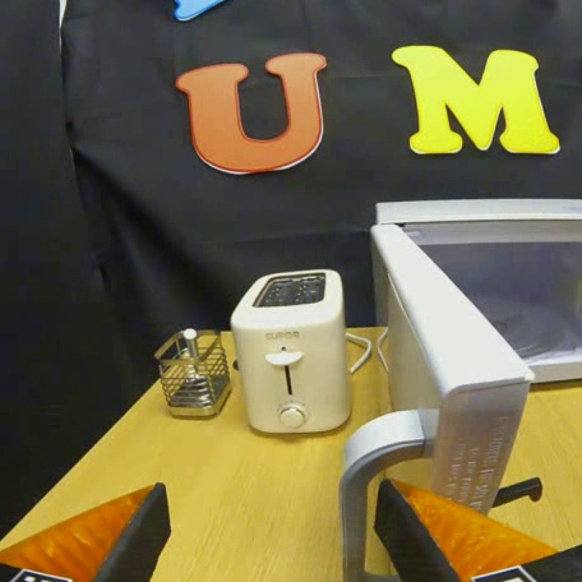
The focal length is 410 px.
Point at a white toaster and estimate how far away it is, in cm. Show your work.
Position in the image: (287, 323)
Opposite edges: (237, 357), (345, 348)
Span in the image = sqrt((345 - 237)**2 + (357 - 348)**2) = 108 px
Real span ~ 11.0 cm
Distance from the camera = focal length * real span / span in the image = 410 * 11.0 / 108 = 41.8 cm
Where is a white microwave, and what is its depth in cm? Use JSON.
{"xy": [566, 266], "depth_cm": 47.7}
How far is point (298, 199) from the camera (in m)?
0.73
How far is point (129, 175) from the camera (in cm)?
73.3
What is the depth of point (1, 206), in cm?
59.5
